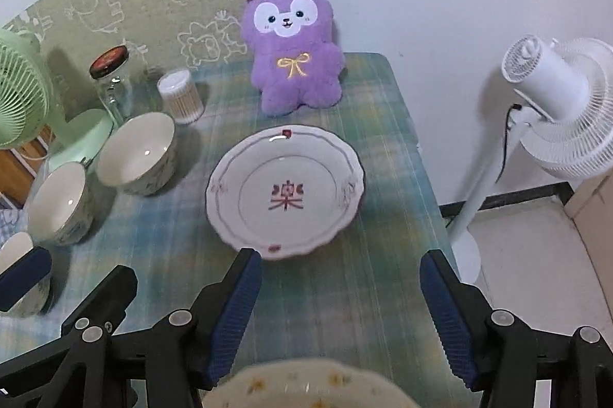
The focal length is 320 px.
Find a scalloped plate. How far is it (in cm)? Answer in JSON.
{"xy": [289, 187], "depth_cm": 37.0}
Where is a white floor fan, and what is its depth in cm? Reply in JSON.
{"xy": [578, 120], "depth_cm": 43.9}
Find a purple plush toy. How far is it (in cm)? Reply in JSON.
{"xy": [286, 24], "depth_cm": 40.0}
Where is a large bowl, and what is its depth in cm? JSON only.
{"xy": [137, 159], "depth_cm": 38.2}
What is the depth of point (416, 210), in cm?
34.8
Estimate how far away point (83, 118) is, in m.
0.477
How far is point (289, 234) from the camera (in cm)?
33.2
